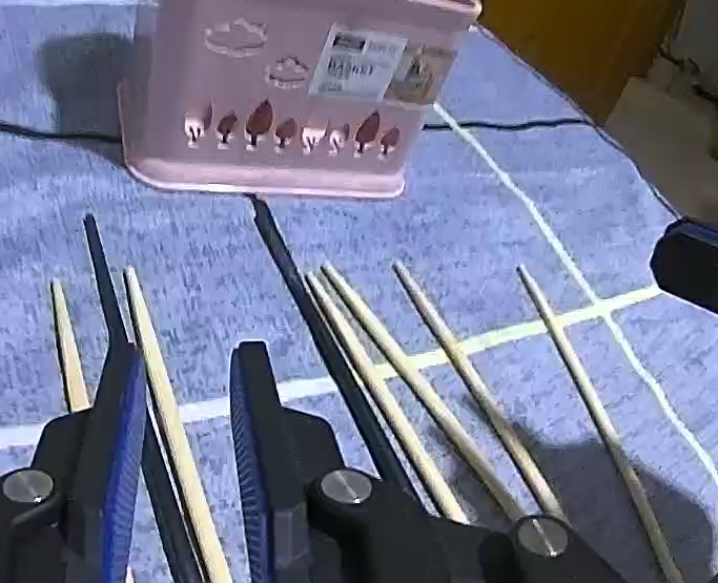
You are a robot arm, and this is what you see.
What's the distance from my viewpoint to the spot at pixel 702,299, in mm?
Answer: It's 174 millimeters away.
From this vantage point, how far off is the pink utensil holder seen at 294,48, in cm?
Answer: It's about 25.3 centimeters away.
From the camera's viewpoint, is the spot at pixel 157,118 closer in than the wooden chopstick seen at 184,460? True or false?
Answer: False
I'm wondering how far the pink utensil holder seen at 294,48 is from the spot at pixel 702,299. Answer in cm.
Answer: ~18.4 centimeters
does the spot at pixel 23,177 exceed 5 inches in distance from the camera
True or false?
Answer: True
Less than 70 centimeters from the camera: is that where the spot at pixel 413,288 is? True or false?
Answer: True
